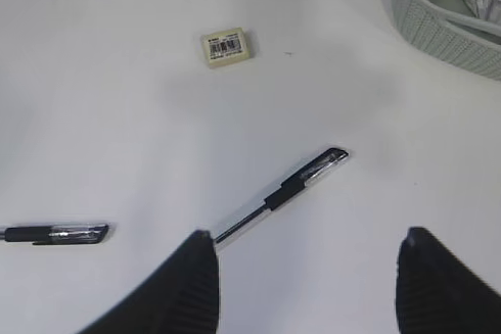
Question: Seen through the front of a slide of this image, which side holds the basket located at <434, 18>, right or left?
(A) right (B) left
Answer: A

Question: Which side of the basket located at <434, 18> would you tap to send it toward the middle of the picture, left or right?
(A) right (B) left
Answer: A

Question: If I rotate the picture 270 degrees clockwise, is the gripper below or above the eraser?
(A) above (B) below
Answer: A

